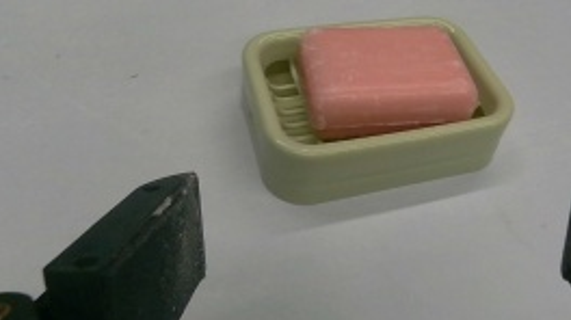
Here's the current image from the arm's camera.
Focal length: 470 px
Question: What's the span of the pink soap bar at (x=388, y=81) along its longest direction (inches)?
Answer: 3 in

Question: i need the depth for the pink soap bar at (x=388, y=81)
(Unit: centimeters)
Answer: 21 cm

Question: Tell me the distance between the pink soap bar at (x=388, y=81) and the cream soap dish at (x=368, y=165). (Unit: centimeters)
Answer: 4 cm

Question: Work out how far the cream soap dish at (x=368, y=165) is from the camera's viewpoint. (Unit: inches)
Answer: 8 in

